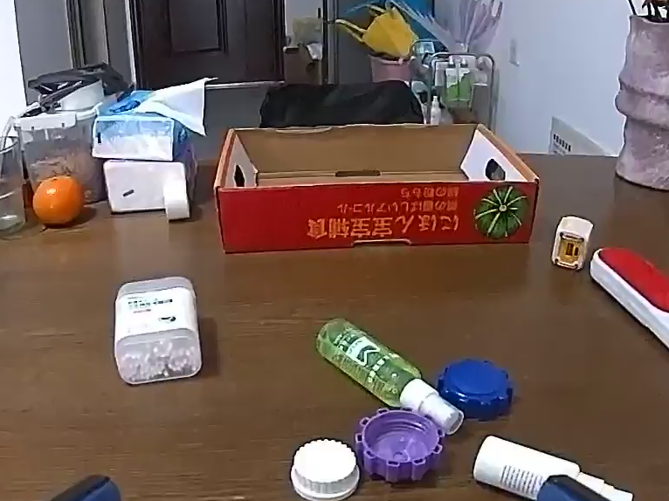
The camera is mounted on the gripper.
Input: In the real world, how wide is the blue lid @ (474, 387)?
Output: 5.4cm
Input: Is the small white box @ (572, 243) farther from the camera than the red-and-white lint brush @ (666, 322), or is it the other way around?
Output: The small white box
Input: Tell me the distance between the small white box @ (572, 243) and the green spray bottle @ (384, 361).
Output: 28.3cm
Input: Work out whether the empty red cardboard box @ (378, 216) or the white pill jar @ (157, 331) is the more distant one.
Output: The empty red cardboard box
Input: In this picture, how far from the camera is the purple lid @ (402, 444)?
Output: 40.9cm
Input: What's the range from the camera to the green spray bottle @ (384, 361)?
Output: 45.1cm
